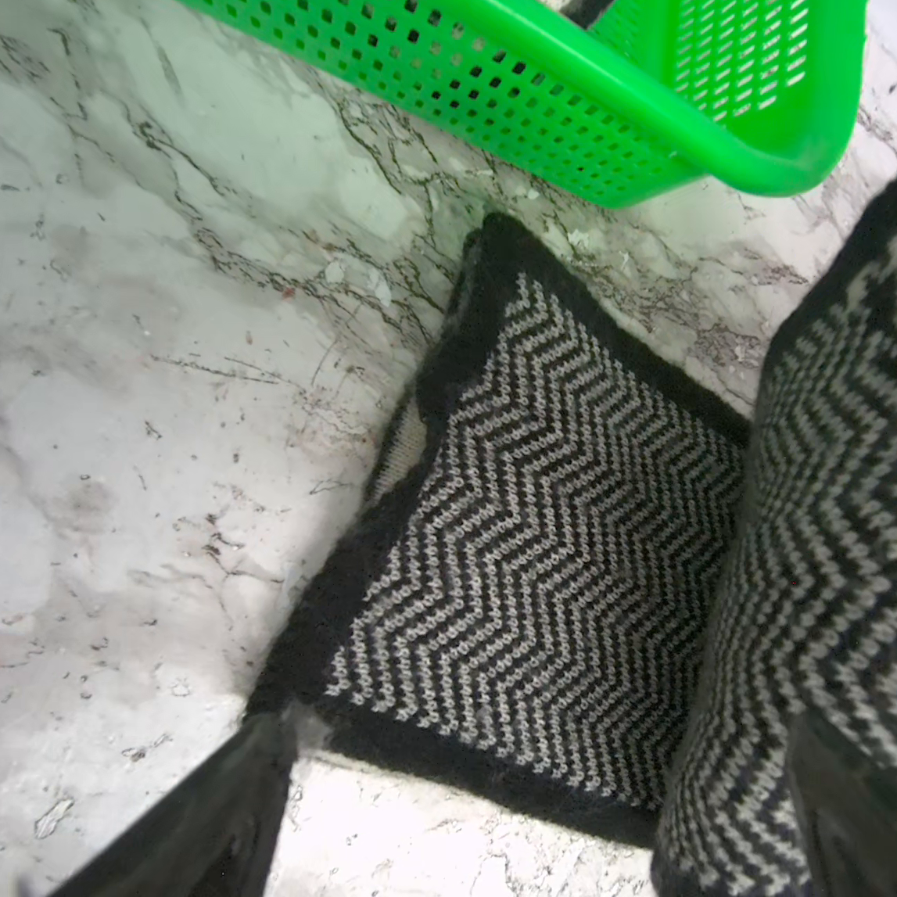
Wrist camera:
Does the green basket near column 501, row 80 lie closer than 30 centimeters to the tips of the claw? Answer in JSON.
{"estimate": true}
